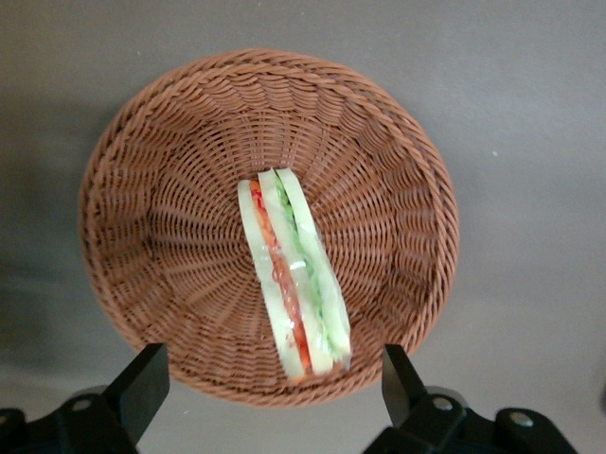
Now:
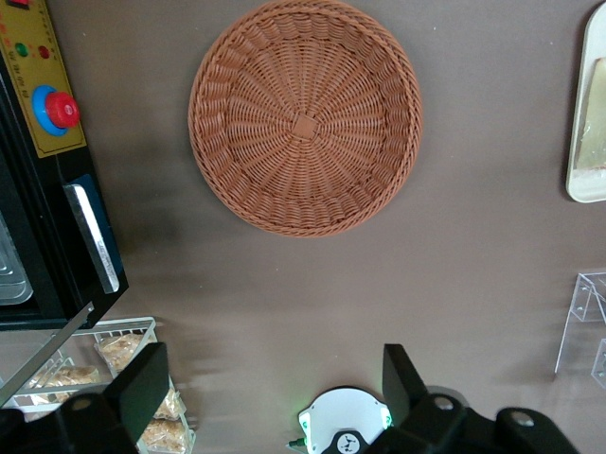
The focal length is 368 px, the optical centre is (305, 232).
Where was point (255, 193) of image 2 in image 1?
[172, 314]
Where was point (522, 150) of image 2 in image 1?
[566, 343]
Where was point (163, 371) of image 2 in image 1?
on the gripper
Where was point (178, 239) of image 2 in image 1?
[43, 342]
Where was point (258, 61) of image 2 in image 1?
[221, 129]
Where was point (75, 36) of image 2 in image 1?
out of view
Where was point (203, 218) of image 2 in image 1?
[88, 322]
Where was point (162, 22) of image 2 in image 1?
[81, 27]
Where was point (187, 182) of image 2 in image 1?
[73, 267]
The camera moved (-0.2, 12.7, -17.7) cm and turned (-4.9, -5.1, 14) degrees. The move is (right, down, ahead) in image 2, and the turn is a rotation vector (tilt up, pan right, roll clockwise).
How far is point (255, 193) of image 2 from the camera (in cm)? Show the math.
In image 1: (172, 314)
Lens distortion: small
Without the rotation = (172, 314) rotated by (4.9, 5.1, -14) degrees = (228, 305)
Disparity in y = 305 - 193 = 112 px
Pixels from centre = 305 - 232 = 73 px
Depth = (focal length × move down - pixels from centre × move ahead) / disparity = (368 × 12.7 - 73 × (-17.7)) / 112 = (4673.6 - (-1292.1)) / 112 = 5965.7 / 112 = 53.3 cm
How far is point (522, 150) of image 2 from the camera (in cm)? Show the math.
In image 1: (566, 343)
Lens distortion: small
Without the rotation = (566, 343) rotated by (4.9, 5.1, -14) degrees = (631, 243)
Disparity in x = 631 - 522 = 109 px
Pixels from centre = 631 - 305 = 326 px
Depth = (focal length × move right - pixels from centre × move ahead) / disparity = (368 × (-0.2) - 326 × (-17.7)) / 109 = (-73.6 - (-5770.2)) / 109 = 5696.6 / 109 = 52.3 cm
